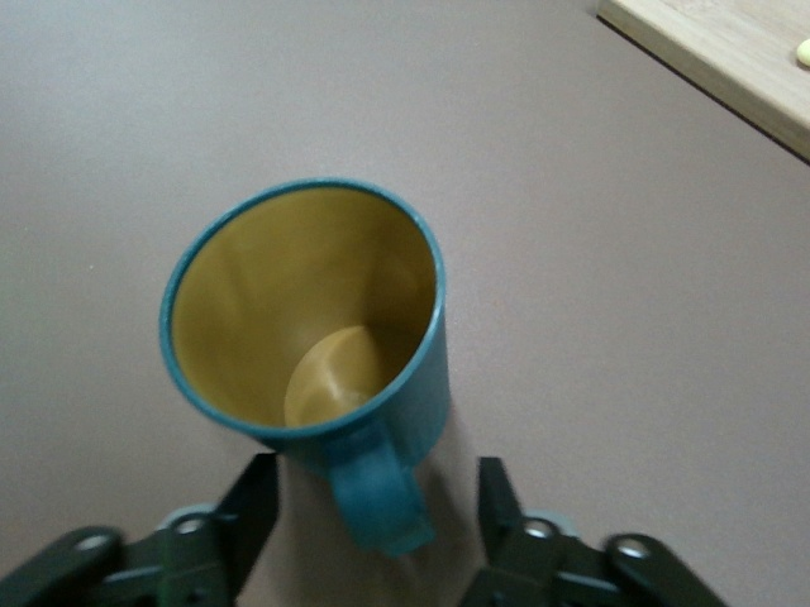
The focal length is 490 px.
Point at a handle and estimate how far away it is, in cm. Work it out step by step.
Location: (377, 493)
Edges: (341, 509), (412, 475)
Size in pixels = √((412 - 341)² + (509 - 475)²) = 79 px
Real size ≈ 2.0 cm
Distance from the camera = focal length × real size / size in pixels = 490 × 2.0 / 79 = 12.4 cm
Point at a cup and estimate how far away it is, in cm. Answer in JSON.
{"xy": [301, 310], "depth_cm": 20.3}
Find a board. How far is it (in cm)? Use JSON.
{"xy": [732, 47], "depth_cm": 28.5}
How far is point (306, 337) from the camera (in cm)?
21.7
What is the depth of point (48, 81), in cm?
37.3
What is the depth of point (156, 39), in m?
0.386
